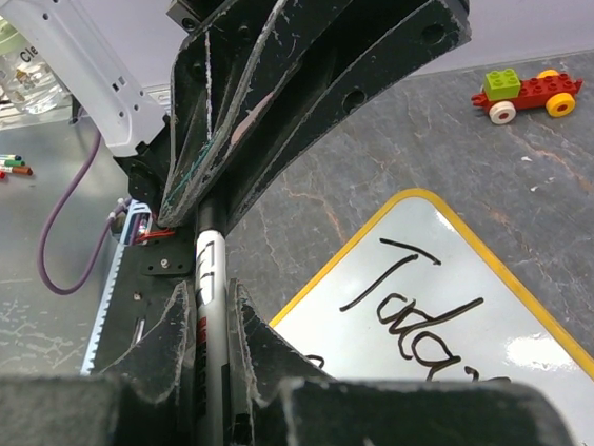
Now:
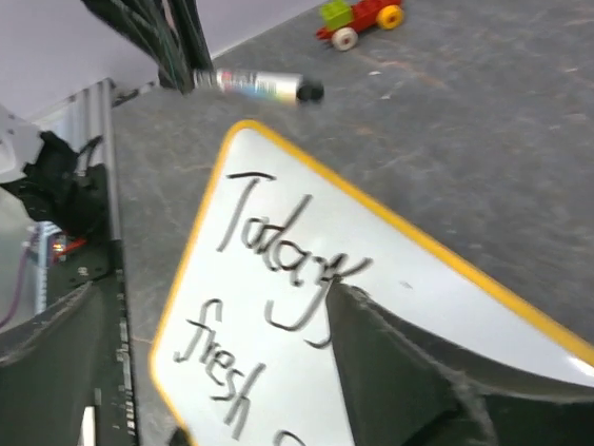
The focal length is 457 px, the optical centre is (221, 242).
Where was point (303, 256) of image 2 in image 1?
[449, 358]
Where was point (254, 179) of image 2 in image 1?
[412, 255]
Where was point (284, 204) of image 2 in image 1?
[443, 295]
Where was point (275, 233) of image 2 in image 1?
[420, 320]
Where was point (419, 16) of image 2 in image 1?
[592, 112]
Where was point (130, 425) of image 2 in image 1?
hidden
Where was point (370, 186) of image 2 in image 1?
hidden
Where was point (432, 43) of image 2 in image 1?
out of view
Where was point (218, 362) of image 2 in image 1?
hidden
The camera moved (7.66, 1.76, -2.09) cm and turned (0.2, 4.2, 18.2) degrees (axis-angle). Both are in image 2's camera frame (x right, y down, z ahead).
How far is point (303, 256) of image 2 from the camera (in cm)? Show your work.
Match in image 1: (449, 358)
Lens distortion: small
Corrected for the turn = (449, 358) rotated by (-0.2, -4.2, -18.2) degrees = (433, 286)
Disparity in x = 433 - 303 = 130 px
Pixels from centre = 433 - 221 = 212 px
Depth = (focal length × move right - pixels from centre × move ahead) / disparity = (457 × 7.66 - 212 × (-2.09)) / 130 = (3500.62 - (-443.08)) / 130 = 3943.7 / 130 = 30.3 cm
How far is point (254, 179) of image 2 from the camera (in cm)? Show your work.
Match in image 1: (412, 255)
Lens distortion: small
Corrected for the turn = (412, 255) rotated by (-0.2, -4.2, -18.2) degrees = (369, 203)
Disparity in x = 369 - 254 = 115 px
Pixels from centre = 369 - 221 = 148 px
Depth = (focal length × move right - pixels from centre × move ahead) / disparity = (457 × 7.66 - 148 × (-2.09)) / 115 = (3500.62 - (-309.32)) / 115 = 3809.94 / 115 = 33.1 cm
